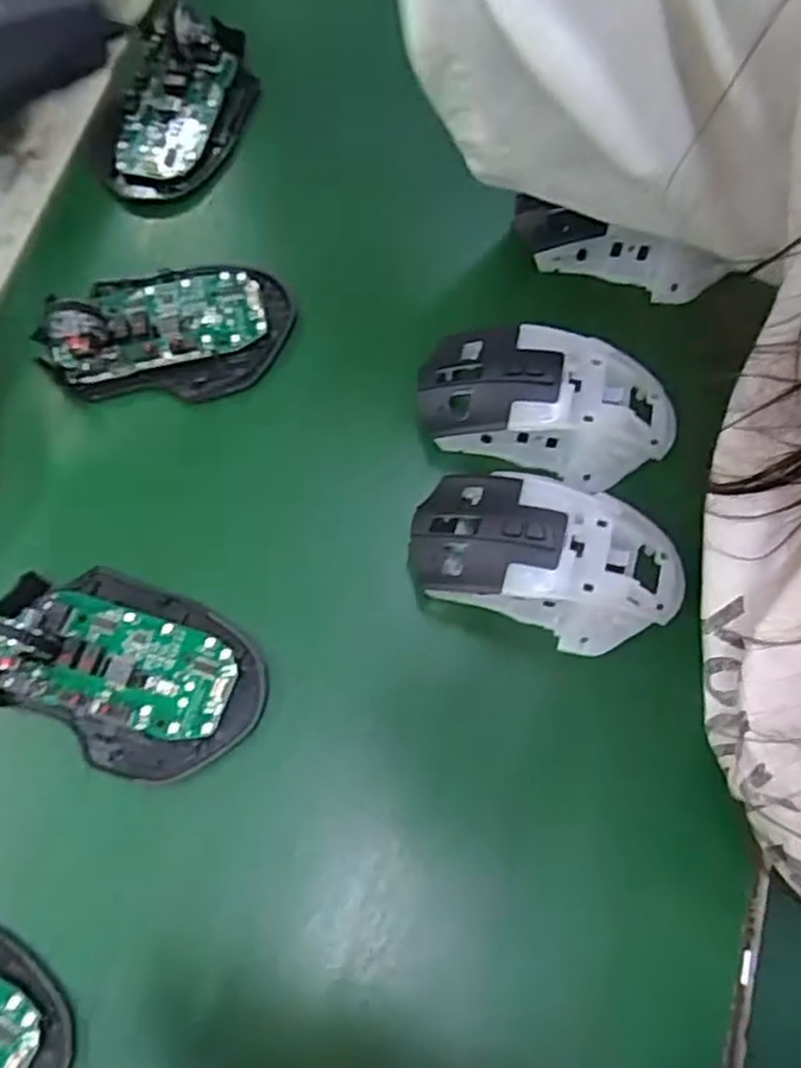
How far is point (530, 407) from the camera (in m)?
0.306
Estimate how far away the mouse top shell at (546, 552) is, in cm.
30.0
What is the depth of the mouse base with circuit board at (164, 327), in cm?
33.9
